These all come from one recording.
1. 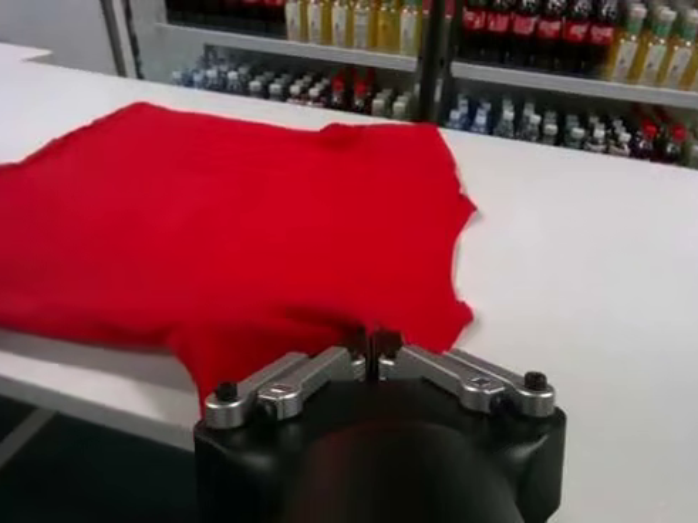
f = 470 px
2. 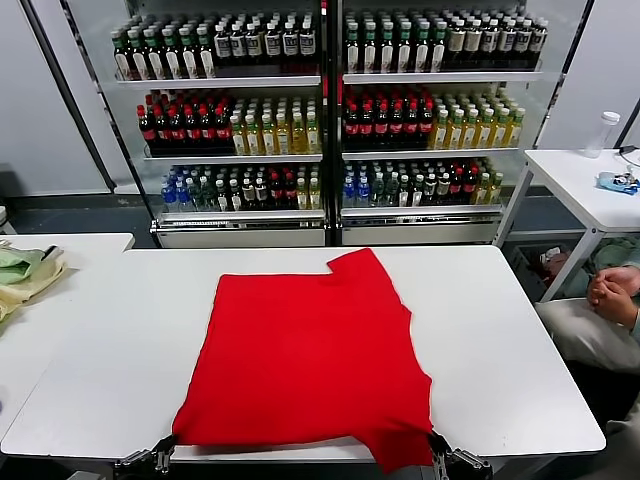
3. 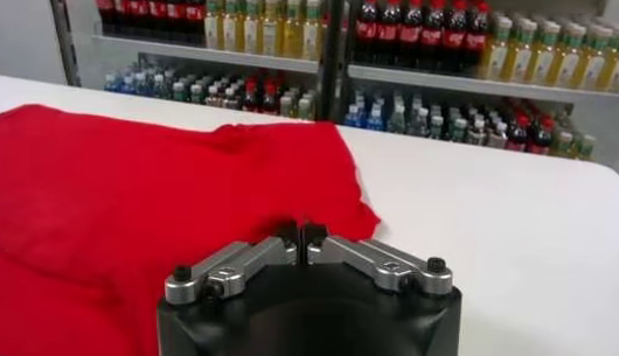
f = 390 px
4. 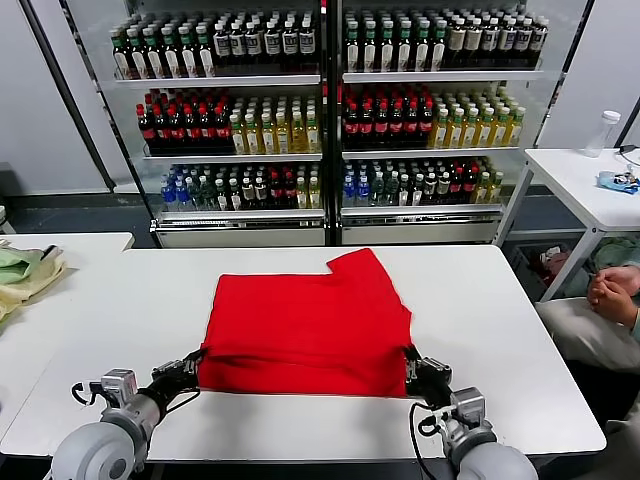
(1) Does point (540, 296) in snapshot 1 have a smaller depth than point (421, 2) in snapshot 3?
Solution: yes
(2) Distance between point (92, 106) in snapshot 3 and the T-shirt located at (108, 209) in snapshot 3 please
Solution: approx. 316 millimeters
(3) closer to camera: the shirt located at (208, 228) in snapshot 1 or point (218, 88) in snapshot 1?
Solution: the shirt located at (208, 228) in snapshot 1
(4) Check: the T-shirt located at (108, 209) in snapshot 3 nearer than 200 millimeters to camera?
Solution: no
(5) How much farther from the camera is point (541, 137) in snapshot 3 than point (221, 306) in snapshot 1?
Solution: 929 millimeters
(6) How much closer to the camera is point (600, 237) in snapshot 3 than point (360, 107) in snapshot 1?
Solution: 1141 millimeters
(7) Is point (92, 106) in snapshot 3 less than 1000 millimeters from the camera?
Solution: yes
